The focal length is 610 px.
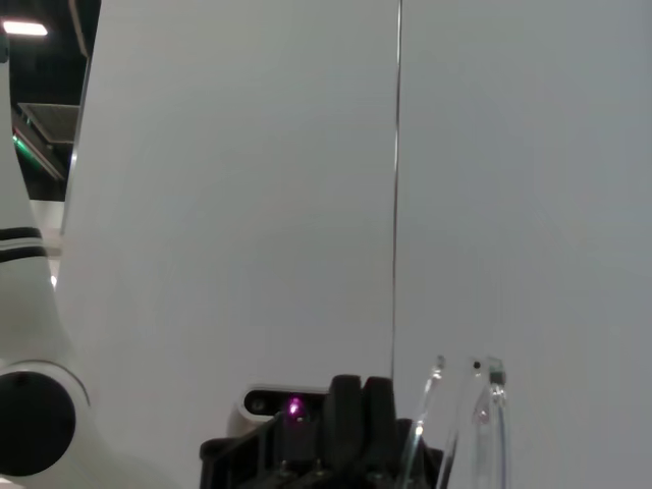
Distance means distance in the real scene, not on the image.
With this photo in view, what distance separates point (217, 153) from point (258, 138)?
2.07 inches

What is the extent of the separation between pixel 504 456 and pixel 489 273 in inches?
8.14

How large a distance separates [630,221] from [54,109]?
5088mm

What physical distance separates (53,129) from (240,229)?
5128 mm

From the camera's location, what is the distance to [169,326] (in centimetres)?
71.4

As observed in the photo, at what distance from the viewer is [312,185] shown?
746mm

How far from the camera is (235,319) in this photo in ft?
2.35

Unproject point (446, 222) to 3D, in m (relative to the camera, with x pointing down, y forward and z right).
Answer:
(-0.029, 0.748, 0.138)

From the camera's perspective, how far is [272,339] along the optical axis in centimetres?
71.2

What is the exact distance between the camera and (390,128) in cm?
76.3

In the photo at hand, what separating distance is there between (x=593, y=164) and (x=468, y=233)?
18.4 centimetres

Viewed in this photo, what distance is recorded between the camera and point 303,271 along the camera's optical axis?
729mm

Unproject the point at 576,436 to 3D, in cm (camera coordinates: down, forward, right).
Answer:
(21.2, 69.6, 27.1)

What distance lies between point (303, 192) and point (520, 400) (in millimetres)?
348

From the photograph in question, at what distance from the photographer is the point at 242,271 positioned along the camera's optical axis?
0.73m

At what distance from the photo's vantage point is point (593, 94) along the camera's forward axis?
2.589ft

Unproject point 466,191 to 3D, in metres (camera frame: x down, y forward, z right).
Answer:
(-0.068, 0.756, 0.163)

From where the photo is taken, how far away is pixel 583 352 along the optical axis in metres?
0.72
